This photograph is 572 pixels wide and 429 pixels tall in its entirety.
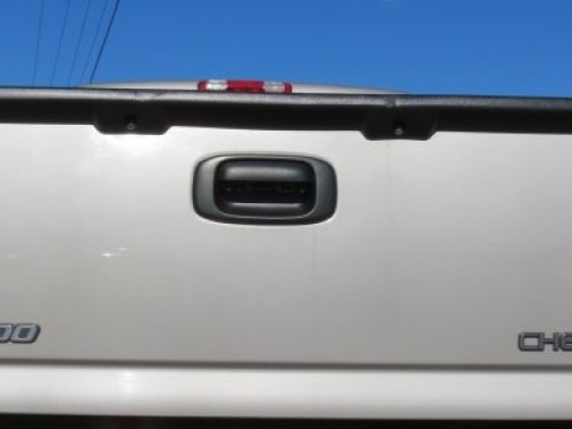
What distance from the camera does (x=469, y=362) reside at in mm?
2405

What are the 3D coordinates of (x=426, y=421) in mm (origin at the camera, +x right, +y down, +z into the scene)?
(314, 465, 2424)

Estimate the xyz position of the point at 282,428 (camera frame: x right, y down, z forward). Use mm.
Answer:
(-9, 482, 2424)

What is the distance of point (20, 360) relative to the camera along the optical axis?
2.33 m

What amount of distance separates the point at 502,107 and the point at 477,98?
2.3 inches

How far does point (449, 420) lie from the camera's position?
94.7 inches

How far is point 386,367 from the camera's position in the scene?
94.5 inches

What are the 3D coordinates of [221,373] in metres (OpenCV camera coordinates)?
(-0.14, 0.35, 2.37)

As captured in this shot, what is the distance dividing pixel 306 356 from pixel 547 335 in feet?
1.75

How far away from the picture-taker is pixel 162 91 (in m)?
2.41

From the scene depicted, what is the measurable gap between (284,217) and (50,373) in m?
0.62

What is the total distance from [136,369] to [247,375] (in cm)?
25

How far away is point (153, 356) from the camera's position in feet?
7.72

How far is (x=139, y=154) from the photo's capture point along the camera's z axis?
239cm

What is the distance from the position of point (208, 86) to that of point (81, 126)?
1.77ft

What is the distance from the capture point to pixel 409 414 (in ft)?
7.80

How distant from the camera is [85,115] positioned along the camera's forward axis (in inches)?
94.8

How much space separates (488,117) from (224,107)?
0.59 meters
